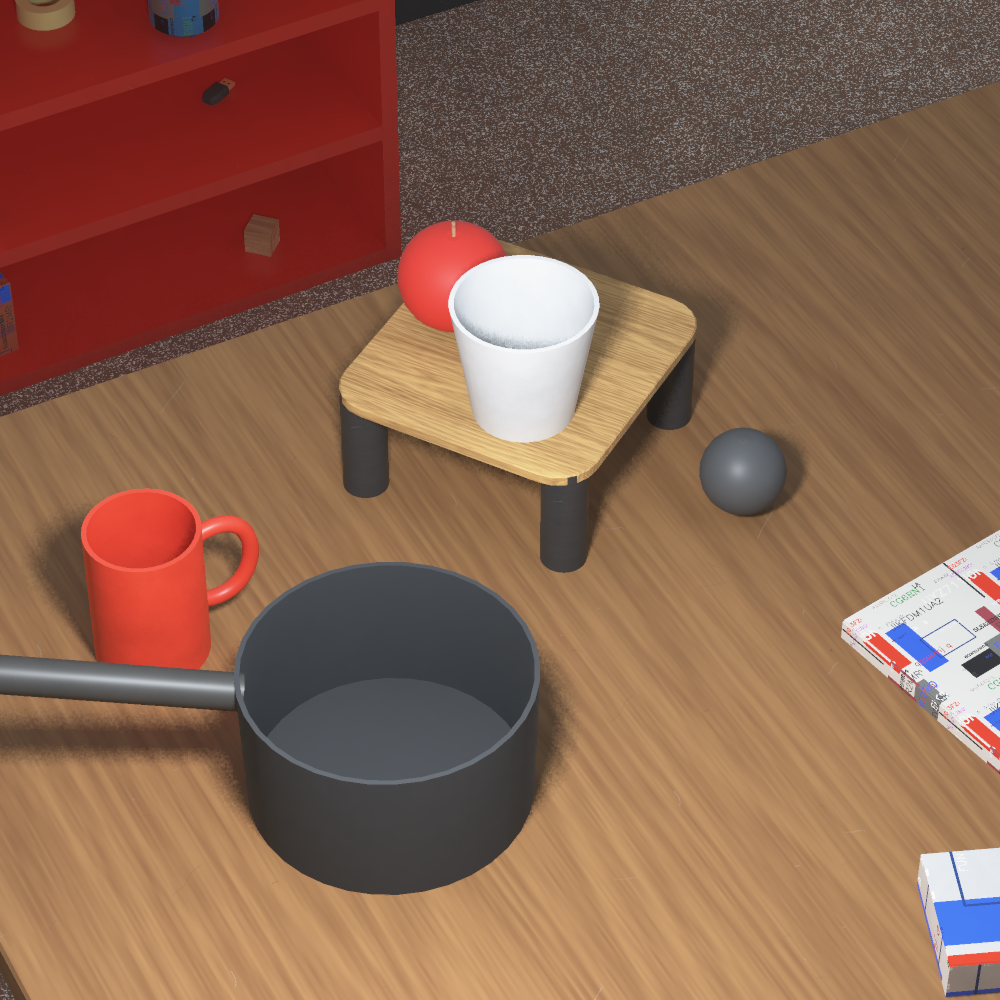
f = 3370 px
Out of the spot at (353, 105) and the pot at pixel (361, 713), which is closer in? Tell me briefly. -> Closer: the pot at pixel (361, 713)
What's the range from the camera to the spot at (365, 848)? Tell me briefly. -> That's 1.85 metres.
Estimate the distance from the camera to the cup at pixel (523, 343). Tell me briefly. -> The camera is 2.05 metres from the cup at pixel (523, 343).
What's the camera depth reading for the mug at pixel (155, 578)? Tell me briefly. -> Depth: 1.93 metres.
